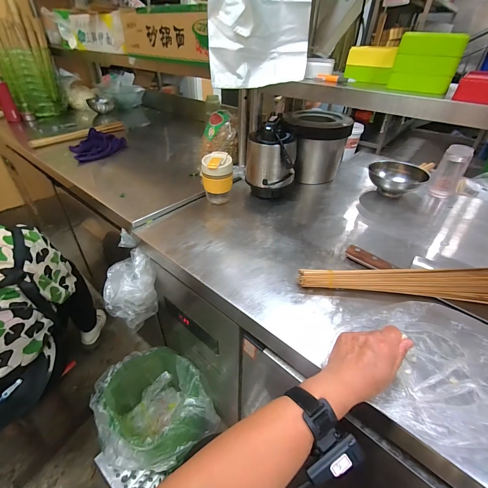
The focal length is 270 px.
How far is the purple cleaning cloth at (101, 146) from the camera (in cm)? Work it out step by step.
Edges: (75, 159), (123, 137)
Real size ≈ 19.9 cm
Apparent size = √((123 - 75)² + (159 - 137)²) = 53 px
Depth = focal length × real size / apparent size = 270 × 19.9 / 53 = 101.4 cm
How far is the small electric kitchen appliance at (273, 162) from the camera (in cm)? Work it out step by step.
Edges: (273, 116), (268, 199)
Real size ≈ 23.0 cm
Apparent size = √((273 - 268)² + (199 - 116)²) = 83 px
Depth = focal length × real size / apparent size = 270 × 23.0 / 83 = 74.8 cm
